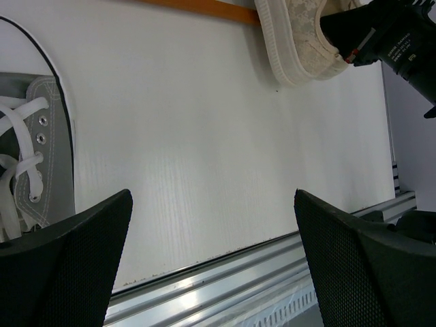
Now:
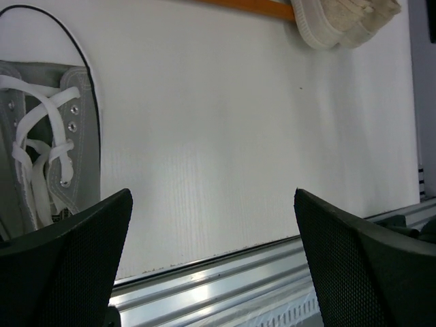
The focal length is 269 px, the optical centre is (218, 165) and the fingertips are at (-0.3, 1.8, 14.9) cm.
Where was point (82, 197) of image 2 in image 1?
[53, 211]
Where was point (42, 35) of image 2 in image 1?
[4, 44]
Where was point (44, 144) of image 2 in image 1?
[10, 158]
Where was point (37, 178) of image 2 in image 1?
[3, 195]
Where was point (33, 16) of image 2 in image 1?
out of view
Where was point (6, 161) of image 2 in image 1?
out of view
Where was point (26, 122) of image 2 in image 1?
out of view
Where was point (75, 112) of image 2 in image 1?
[44, 123]
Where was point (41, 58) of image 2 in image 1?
[3, 69]
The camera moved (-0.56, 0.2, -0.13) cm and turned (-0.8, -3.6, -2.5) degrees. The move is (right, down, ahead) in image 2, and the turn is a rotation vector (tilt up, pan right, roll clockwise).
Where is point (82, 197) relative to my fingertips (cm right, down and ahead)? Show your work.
Match in image 1: (53, 211)
Lens distortion: small
With the camera's turn undone = (53, 211) rotated by (0.8, 3.6, 2.5) degrees = (74, 199)
Shift in x = 74 - 82 = -8 px, too small to triangulate
Estimated depth ≈ 21.8 cm
Right of the camera ≈ -11.2 cm
Down from the camera ≈ 2.6 cm
Offset = (right, down, depth) - fingertips = (-11.2, 2.6, 21.8) - (-0.3, 1.8, 14.9) = (-10.9, 0.8, 6.9) cm
Between the fingers? no
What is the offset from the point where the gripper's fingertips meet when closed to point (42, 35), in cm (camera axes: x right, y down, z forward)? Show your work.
Match in image 1: (4, 44)
Lens distortion: small
With the camera's turn undone = (4, 44) rotated by (0.8, 3.6, 2.5) degrees = (34, 37)
Shift in x = 34 - 42 = -8 px, too small to triangulate
Estimated depth ≈ 22.6 cm
Right of the camera ≈ -15.1 cm
Down from the camera ≈ -11.1 cm
Offset = (right, down, depth) - fingertips = (-15.1, -11.1, 22.6) - (-0.3, 1.8, 14.9) = (-14.8, -12.9, 7.7) cm
Between the fingers? no
